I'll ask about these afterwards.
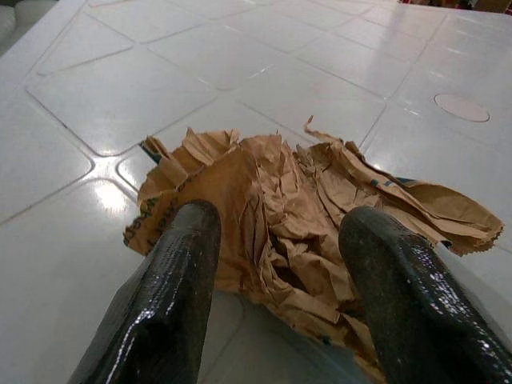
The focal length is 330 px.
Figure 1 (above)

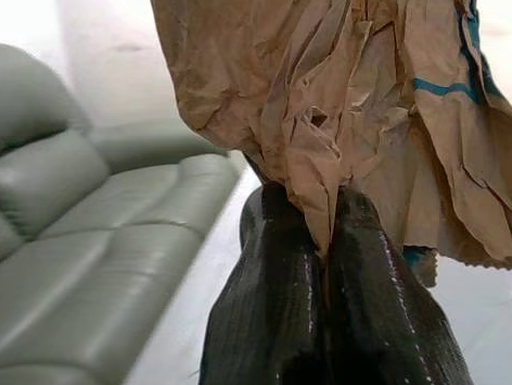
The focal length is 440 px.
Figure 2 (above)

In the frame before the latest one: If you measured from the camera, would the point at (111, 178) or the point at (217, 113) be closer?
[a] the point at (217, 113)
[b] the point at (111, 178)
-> [b] the point at (111, 178)
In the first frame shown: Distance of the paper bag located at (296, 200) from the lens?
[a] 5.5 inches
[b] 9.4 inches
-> [a] 5.5 inches
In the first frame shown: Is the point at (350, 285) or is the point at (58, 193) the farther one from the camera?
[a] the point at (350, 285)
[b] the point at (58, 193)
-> [b] the point at (58, 193)
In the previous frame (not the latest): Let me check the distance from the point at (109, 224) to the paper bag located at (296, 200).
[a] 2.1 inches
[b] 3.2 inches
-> [b] 3.2 inches
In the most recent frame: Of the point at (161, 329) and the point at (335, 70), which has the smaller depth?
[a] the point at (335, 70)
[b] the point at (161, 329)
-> [a] the point at (335, 70)
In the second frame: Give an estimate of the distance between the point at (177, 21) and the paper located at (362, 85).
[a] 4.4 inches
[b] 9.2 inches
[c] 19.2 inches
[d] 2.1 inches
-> [d] 2.1 inches
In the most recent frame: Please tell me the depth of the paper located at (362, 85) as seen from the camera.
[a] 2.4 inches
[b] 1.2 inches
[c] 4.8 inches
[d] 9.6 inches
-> [c] 4.8 inches
